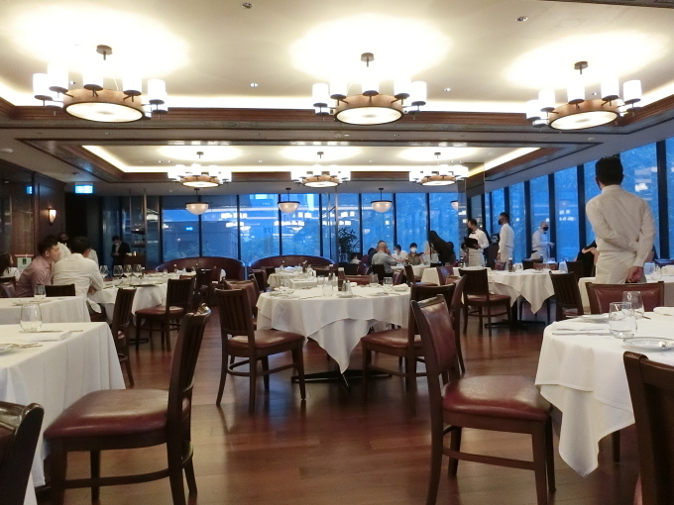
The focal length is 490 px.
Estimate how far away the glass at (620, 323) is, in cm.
171.0
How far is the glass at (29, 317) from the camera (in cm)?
229.0
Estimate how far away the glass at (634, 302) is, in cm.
220.0
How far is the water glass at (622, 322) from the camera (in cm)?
171.0
